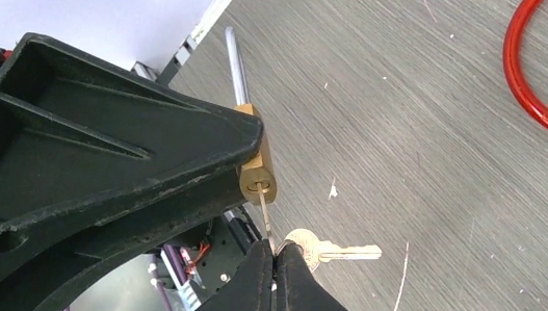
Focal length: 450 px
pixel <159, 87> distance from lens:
15.1 cm
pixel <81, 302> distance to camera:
68.2 cm
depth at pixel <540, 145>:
36.6 cm
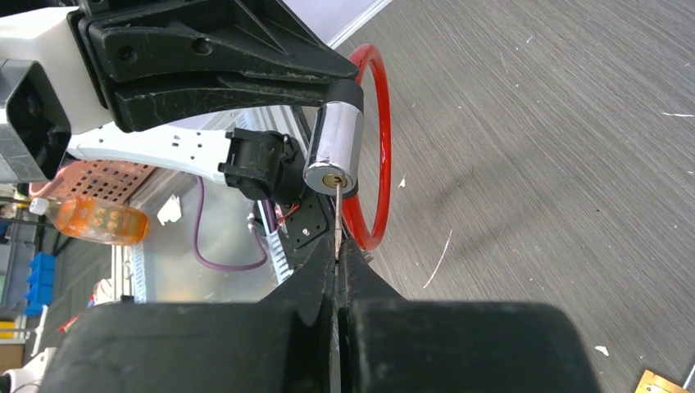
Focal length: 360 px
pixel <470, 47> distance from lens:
49.8 cm
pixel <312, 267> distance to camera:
10.4 cm
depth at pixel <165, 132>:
45.8 cm
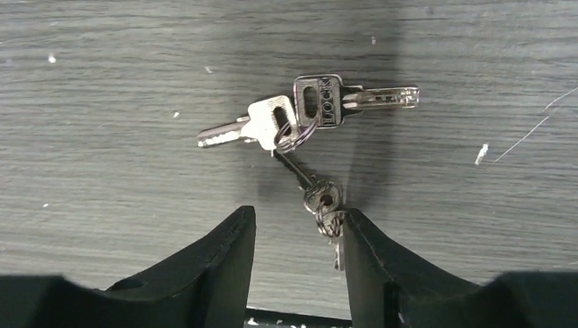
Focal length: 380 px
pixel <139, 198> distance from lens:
17.0 cm
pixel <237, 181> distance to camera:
15.4 cm
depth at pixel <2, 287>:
3.5 cm
